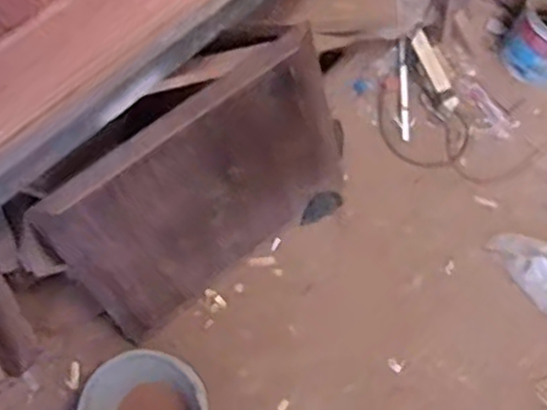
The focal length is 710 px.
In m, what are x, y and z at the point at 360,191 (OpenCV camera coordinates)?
(0.216, -0.034, 1.775)

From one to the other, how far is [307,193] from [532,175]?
22.39 inches

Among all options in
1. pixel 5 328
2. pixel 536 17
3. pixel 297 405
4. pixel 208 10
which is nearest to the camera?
pixel 208 10

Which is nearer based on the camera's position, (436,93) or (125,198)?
(125,198)

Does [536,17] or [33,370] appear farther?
[536,17]

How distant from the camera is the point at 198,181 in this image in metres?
1.417

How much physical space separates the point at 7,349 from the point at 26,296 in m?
0.218

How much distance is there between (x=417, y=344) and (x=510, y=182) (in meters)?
0.479

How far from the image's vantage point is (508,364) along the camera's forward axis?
1.563 m

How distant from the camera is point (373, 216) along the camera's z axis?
1.738 m

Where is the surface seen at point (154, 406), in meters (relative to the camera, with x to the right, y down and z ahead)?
(-0.241, 0.410, 1.446)

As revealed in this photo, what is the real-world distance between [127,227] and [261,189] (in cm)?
30.9

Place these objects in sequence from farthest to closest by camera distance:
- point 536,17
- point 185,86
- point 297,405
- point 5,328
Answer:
point 536,17 → point 297,405 → point 5,328 → point 185,86

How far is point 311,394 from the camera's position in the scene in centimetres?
156.8

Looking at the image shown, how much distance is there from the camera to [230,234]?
158.7cm

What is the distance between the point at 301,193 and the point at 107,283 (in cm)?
48.5

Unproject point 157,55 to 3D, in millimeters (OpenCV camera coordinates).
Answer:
(-162, -208, 994)

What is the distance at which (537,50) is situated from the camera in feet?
5.787

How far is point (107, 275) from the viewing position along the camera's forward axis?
1.473m

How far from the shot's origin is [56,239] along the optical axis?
4.390 feet

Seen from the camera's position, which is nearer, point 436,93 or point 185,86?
point 185,86

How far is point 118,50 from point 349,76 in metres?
1.020

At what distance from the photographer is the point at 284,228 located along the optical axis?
66.67 inches
